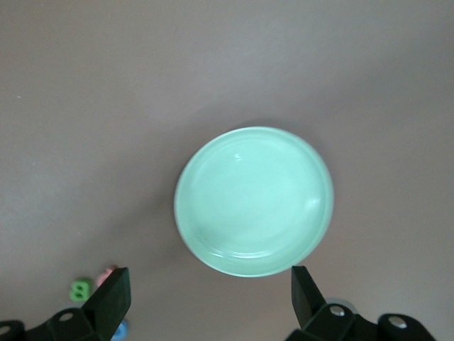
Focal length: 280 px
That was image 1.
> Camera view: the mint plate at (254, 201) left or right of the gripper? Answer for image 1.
right
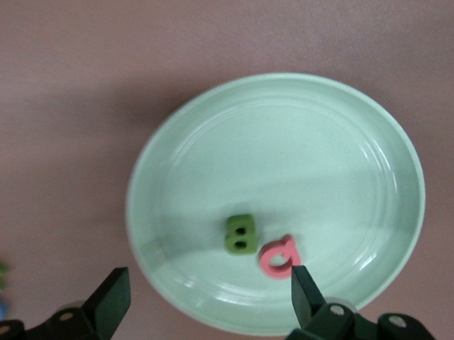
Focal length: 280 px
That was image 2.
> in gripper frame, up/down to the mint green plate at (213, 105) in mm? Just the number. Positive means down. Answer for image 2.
-99
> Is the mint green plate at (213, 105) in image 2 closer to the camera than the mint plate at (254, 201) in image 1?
yes
